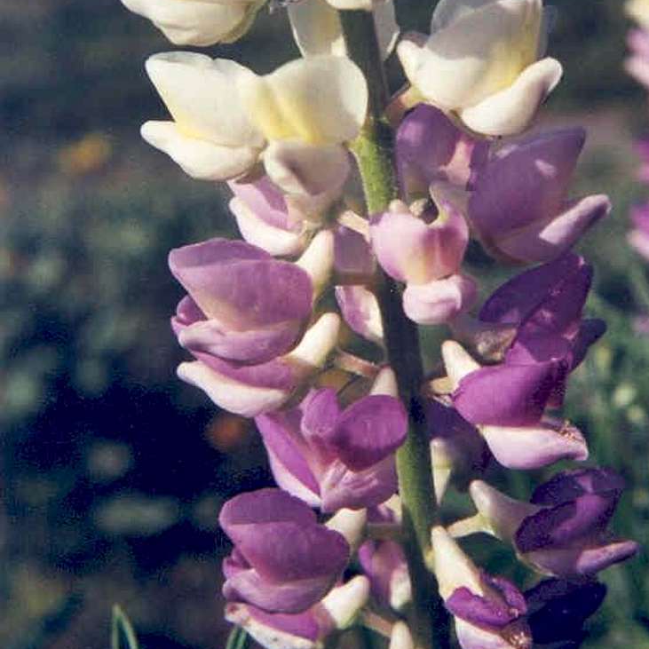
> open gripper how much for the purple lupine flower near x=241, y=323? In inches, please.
0.5 in
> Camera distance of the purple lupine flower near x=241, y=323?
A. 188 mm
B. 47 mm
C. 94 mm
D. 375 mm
A
